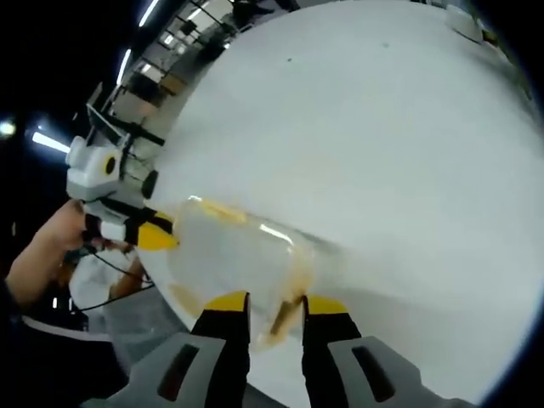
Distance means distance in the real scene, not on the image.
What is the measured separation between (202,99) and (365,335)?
69.1 cm

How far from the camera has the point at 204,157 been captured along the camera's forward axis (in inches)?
13.65

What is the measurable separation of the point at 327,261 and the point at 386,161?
0.12 meters

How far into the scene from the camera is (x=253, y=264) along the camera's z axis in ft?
0.68

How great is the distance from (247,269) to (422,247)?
196mm

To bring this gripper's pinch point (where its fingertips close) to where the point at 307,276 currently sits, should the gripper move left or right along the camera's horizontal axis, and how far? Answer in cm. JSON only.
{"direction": "right", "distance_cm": 2.3}

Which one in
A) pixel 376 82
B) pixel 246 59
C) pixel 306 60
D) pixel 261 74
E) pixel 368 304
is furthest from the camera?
pixel 246 59

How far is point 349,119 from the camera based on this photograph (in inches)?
7.69

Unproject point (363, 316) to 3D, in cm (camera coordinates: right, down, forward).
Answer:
(8.7, 10.6, 13.8)

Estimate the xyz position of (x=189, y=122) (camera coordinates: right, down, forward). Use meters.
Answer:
(-0.264, -0.268, 0.469)

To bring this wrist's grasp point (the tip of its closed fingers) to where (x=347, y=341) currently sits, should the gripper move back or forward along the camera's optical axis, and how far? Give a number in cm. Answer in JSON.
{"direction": "back", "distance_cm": 7.5}

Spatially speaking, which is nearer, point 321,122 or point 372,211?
point 372,211

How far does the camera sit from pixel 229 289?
0.707 feet

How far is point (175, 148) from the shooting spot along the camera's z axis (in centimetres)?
47.0

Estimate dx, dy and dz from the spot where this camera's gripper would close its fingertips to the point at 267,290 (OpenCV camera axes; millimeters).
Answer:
(-20, 37, 62)

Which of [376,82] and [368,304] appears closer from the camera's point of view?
[368,304]

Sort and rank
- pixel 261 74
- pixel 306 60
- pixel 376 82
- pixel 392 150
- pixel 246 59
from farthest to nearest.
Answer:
pixel 246 59
pixel 261 74
pixel 306 60
pixel 376 82
pixel 392 150

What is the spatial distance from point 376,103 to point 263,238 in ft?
0.75

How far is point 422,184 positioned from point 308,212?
0.426 feet

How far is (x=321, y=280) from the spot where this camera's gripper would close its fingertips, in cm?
5.9

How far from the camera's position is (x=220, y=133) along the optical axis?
34.1cm

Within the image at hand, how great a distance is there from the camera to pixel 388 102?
169 millimetres

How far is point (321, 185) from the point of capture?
19.7 centimetres

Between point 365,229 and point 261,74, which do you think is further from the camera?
point 261,74

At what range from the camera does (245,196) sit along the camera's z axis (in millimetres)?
254

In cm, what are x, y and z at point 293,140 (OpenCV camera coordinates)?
(2.6, -9.4, 23.3)

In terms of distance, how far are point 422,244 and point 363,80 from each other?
0.784 feet
